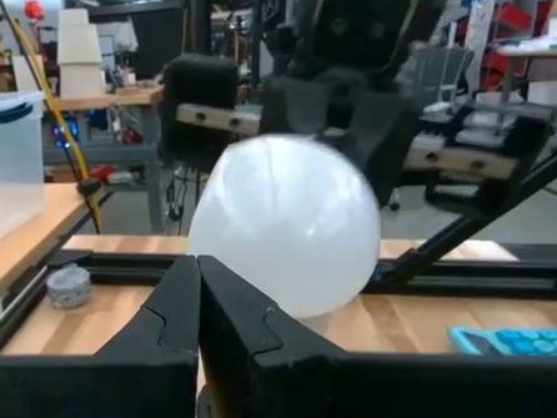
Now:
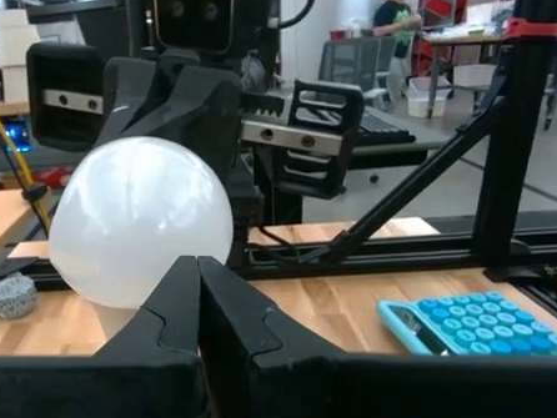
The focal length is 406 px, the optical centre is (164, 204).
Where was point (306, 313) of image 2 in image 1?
[365, 331]
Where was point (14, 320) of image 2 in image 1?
[68, 310]
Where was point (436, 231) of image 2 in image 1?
[514, 257]
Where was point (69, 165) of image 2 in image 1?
[116, 163]
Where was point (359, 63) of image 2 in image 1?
[420, 74]
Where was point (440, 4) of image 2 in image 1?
[518, 15]
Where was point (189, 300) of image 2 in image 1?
on the gripper
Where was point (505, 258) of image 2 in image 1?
out of view
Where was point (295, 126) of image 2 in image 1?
moved
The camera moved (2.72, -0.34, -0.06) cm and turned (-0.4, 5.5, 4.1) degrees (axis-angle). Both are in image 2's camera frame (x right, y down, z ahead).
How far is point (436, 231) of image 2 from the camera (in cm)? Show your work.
In image 1: (514, 257)
Lens distortion: too large to triangulate
Depth ~ 61.3 cm
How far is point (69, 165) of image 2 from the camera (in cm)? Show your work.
In image 1: (116, 163)
Lens distortion: small
Without the rotation = (116, 163) rotated by (0.4, -5.5, -4.1) degrees = (73, 164)
Disparity in x = 73 - 69 = 4 px, too small to triangulate
Depth ~ 213.5 cm
